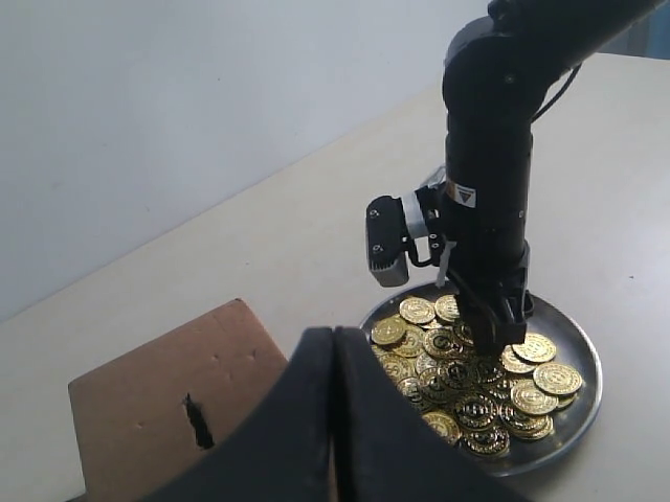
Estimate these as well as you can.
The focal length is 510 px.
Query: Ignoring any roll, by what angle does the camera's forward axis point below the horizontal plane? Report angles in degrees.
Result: 37
